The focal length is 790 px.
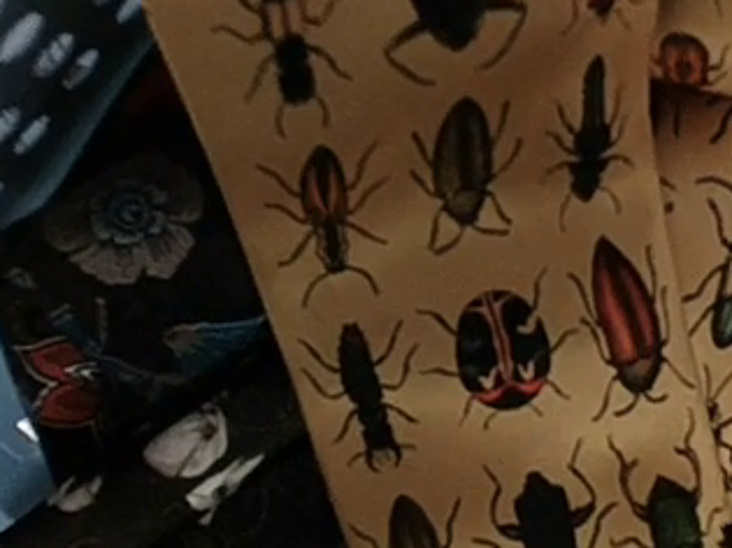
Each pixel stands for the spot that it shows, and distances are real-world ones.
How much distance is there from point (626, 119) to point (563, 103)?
0.01 m

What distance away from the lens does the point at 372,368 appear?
128 mm

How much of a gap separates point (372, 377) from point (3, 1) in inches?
3.11

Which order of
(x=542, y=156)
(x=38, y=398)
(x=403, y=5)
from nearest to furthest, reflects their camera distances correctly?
(x=403, y=5), (x=542, y=156), (x=38, y=398)

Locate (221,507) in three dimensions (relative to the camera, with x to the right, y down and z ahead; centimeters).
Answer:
(-2.6, 4.1, 13.4)

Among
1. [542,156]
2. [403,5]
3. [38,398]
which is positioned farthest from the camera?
[38,398]

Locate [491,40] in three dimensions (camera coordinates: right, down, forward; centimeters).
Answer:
(1.7, -3.1, 10.1)

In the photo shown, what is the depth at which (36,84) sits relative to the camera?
0.380ft

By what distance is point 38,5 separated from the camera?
0.10 meters

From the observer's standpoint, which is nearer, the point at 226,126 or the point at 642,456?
the point at 226,126

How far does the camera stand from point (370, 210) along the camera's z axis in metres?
0.12

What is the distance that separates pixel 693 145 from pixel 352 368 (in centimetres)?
7.2

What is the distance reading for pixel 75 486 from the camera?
13.3cm

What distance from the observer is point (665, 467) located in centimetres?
12.8

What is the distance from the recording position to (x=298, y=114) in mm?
102

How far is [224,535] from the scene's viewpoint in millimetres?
133

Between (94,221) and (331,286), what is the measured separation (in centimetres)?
3.9

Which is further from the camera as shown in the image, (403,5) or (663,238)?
(663,238)

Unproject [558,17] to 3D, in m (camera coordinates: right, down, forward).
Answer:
(0.026, -0.035, 0.103)

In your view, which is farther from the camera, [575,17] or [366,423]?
[366,423]

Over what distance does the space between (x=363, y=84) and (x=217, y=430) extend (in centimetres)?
6.5

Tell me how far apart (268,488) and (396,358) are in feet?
0.11

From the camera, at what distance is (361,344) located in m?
0.13
